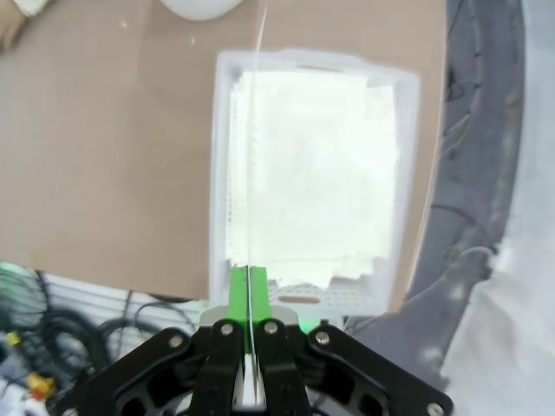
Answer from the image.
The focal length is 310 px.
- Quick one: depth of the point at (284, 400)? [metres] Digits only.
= 0.073
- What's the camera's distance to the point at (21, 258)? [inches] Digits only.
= 16.4
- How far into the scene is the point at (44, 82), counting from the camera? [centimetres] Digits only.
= 34.6
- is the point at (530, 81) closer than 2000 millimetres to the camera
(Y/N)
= Y
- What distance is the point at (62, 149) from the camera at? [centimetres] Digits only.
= 37.4
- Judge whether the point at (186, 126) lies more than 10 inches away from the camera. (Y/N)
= Y
